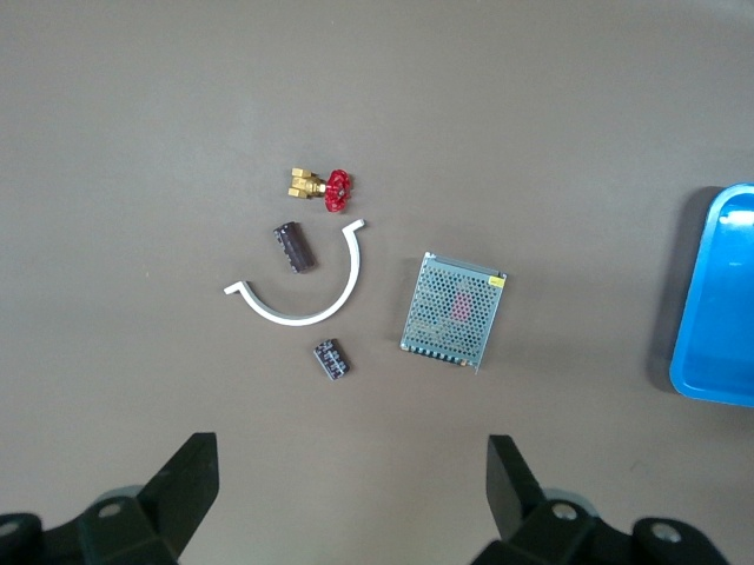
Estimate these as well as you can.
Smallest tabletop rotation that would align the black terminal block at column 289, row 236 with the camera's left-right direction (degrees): 64°
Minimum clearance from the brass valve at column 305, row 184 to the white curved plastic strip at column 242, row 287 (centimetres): 2 cm
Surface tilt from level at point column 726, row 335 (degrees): 1°
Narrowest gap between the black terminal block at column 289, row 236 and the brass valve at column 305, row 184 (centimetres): 3 cm
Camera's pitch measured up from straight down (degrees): 9°
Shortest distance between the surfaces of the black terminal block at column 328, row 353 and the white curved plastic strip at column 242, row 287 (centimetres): 3 cm
